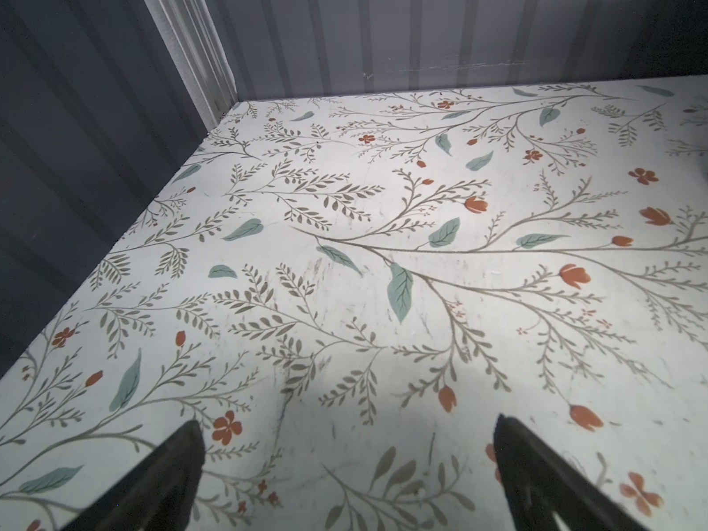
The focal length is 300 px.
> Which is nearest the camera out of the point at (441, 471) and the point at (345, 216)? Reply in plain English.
Pretty sure it's the point at (441, 471).
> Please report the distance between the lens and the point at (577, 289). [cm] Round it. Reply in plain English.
Looks like 17 cm.
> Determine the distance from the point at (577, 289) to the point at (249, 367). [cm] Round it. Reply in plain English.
The distance is about 19 cm.
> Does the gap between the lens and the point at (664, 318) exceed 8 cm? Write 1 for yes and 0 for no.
1
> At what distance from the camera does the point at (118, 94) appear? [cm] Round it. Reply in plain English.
Roughly 30 cm.
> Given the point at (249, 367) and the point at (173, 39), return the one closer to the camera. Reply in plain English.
The point at (249, 367) is in front.
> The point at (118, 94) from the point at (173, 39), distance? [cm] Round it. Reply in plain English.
Best guess: 11 cm.
